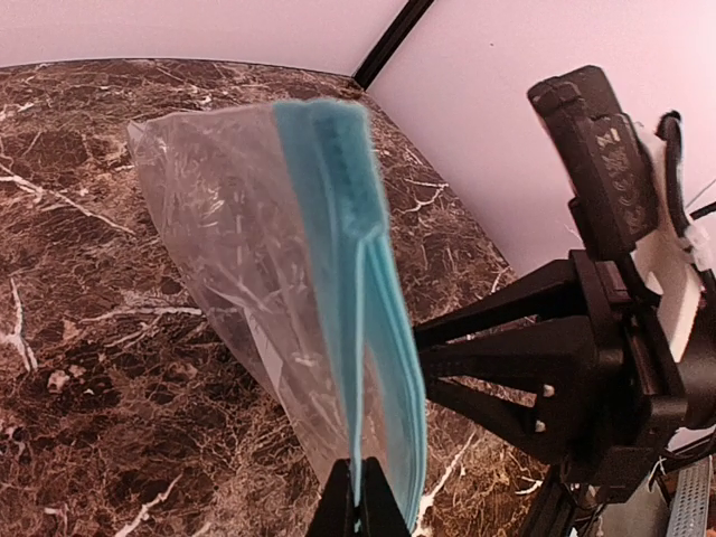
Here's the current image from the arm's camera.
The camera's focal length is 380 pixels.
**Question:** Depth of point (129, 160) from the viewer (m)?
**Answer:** Roughly 0.308 meters from the viewpoint.

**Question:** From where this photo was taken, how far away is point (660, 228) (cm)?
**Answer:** Point (660, 228) sits about 8.5 centimeters away.

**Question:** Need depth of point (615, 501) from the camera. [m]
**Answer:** About 0.100 meters from the camera.

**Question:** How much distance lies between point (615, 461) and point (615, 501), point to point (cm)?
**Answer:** 2.6 centimeters

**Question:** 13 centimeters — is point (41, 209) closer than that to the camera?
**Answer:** no

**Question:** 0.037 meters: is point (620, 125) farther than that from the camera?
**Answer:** yes

